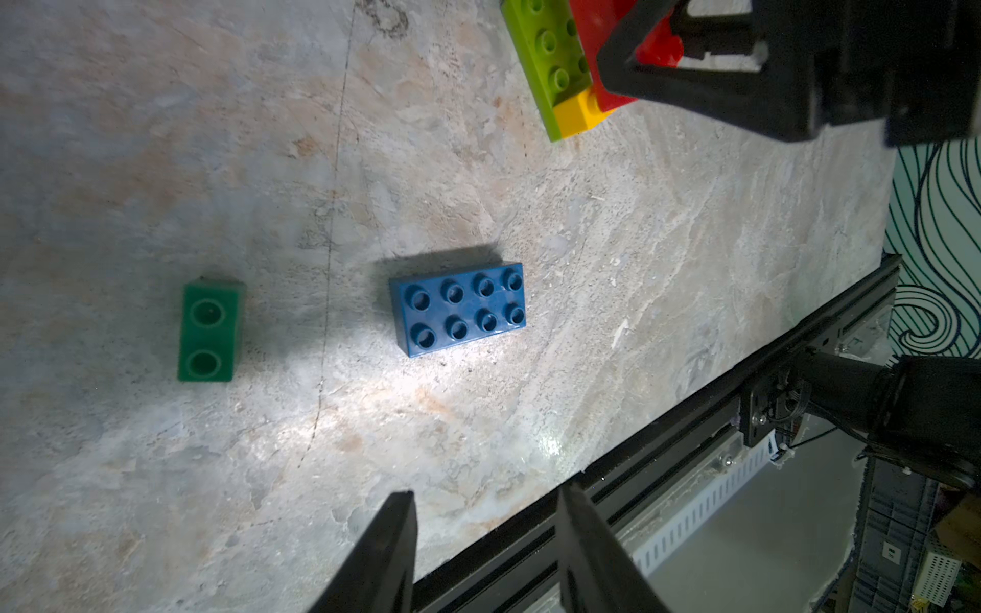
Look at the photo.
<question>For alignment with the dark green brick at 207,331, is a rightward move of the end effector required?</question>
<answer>nope</answer>
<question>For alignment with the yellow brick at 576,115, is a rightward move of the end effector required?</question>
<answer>yep</answer>
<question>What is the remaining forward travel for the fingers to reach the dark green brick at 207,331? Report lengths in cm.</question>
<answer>3.8 cm</answer>
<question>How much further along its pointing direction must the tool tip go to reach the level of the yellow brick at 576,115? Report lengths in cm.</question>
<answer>12.6 cm</answer>
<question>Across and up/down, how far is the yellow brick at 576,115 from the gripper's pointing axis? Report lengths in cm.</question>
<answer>4.4 cm to the right, 9.3 cm up</answer>
